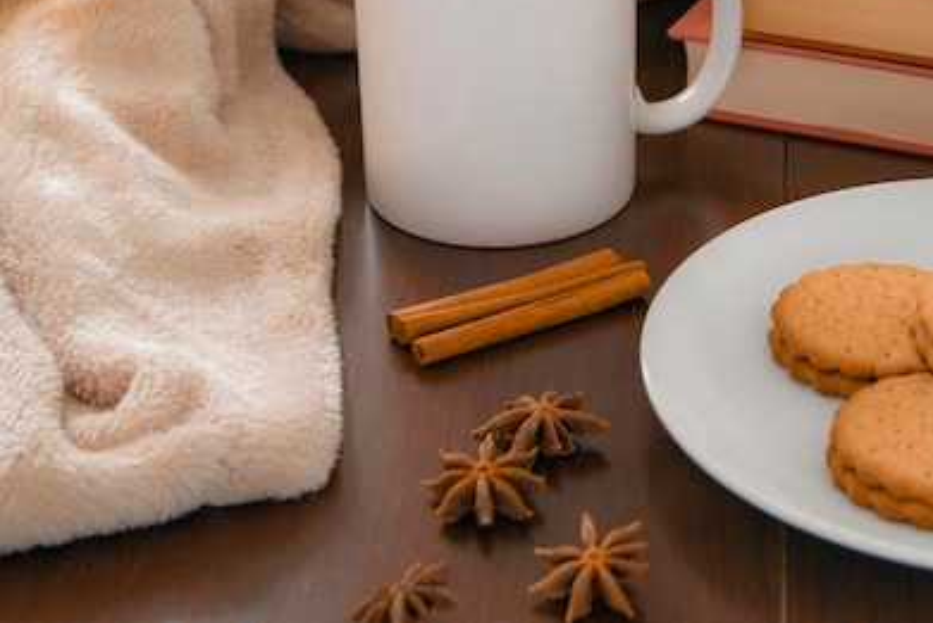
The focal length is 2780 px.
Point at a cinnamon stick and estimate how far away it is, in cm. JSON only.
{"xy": [533, 316], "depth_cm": 76.0}
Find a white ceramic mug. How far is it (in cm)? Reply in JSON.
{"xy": [514, 46], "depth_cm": 77.5}
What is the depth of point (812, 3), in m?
0.867
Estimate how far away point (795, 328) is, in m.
0.719
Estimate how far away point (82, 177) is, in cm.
77.5
